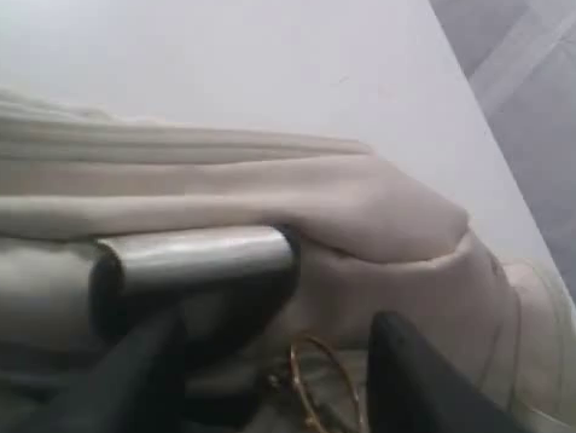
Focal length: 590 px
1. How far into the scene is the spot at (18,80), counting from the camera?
36.3 cm
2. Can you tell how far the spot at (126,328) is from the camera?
10.8 cm
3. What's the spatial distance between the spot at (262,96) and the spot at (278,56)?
4.9 cm
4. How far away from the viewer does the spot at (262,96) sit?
44.0 cm
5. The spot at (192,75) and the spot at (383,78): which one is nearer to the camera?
the spot at (192,75)
